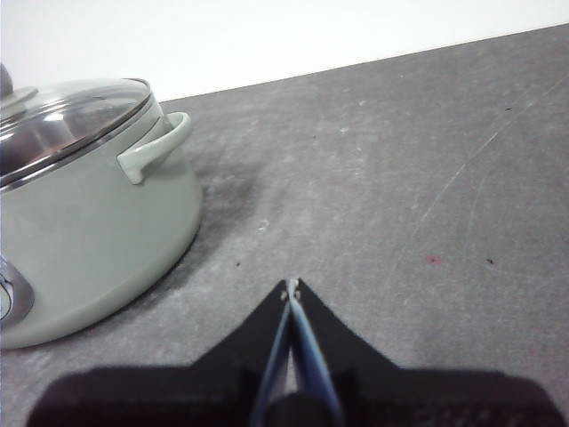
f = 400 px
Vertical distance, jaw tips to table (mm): 119
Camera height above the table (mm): 213
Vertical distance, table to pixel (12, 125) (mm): 144
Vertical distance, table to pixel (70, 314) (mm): 37
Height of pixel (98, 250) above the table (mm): 70
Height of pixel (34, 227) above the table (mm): 105
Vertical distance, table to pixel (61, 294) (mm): 54
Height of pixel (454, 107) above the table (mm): 0
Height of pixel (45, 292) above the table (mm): 61
